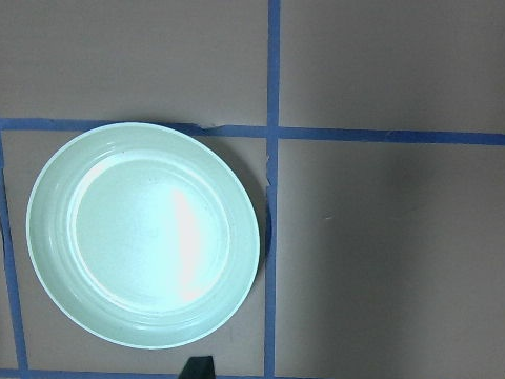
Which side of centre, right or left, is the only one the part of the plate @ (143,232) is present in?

Left

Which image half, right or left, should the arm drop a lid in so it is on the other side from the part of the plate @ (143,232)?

Right

